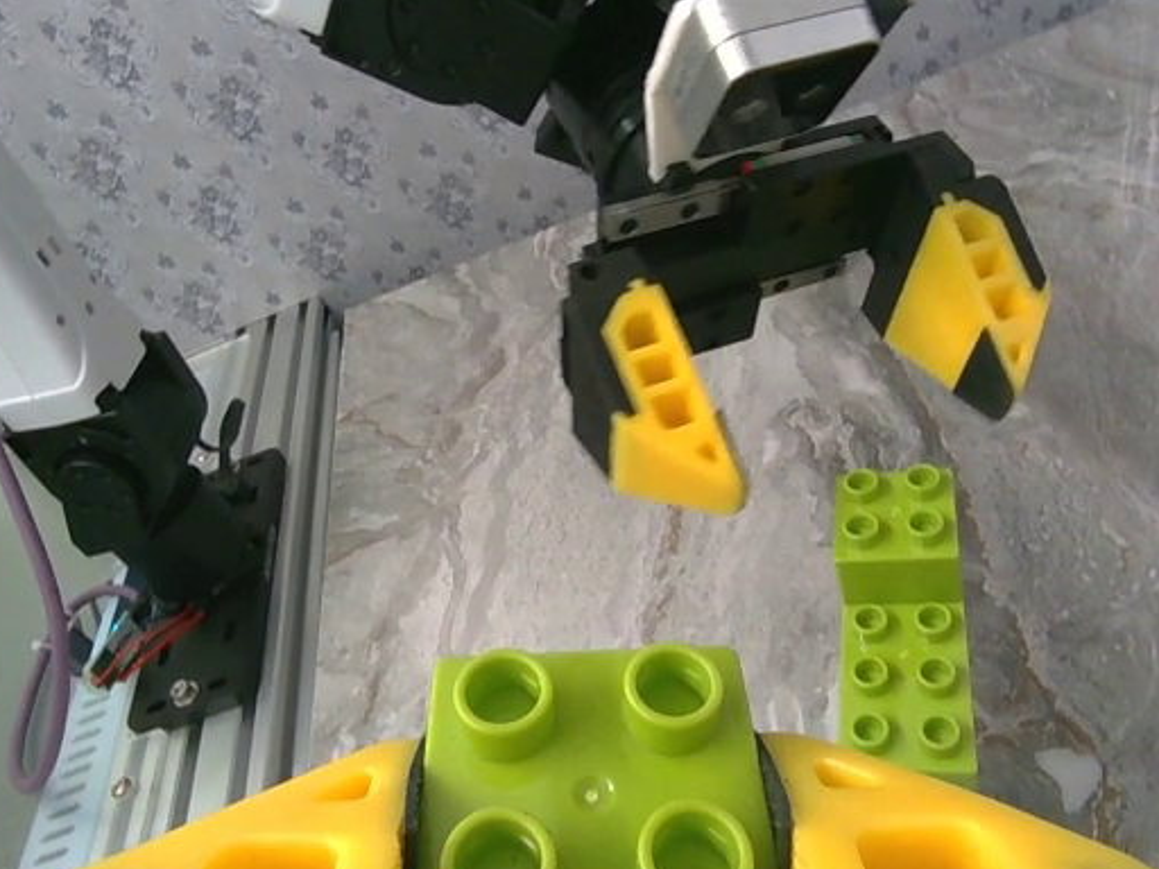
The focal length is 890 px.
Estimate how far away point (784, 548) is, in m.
0.40
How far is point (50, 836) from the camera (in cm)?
42.2
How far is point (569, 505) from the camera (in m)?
0.47
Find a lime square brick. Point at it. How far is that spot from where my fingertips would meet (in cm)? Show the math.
Where the fingertips would meet: at (594, 786), depth ~ 9.3 cm
Lime square brick: at (895, 519), depth ~ 23.7 cm
Forward = object depth - fingertip depth = 23.7 - 9.3 = 14.4 cm
Right of the fingertips ~ 8.2 cm
Down from the fingertips ~ -1.7 cm
Total distance = sqrt(forward**2 + right**2 + down**2) = sqrt(14.4**2 + 8.2**2 + (-1.7)**2) = 16.7 cm
